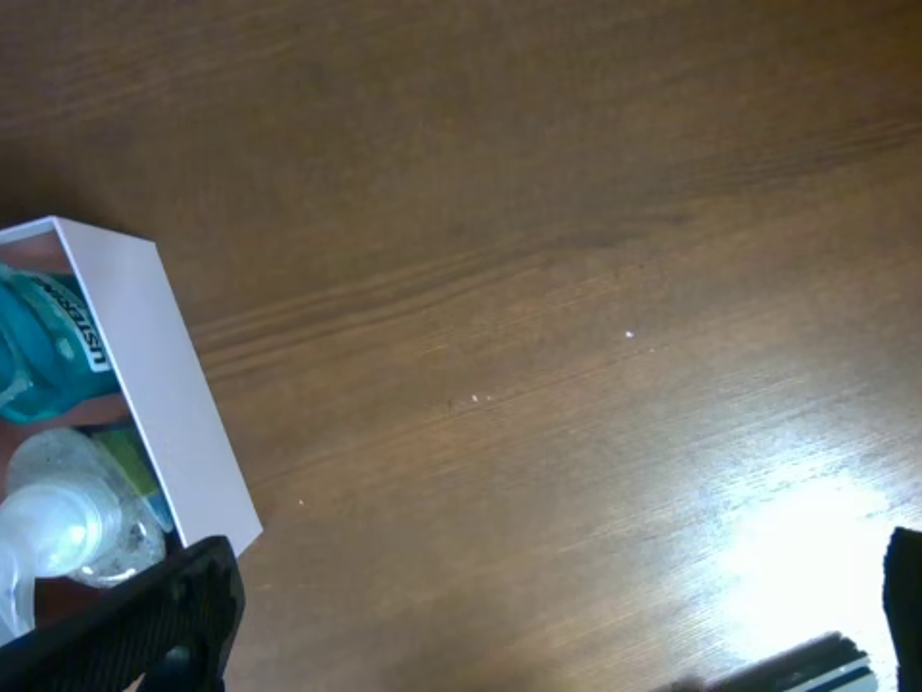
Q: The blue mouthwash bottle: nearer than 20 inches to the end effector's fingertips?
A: yes
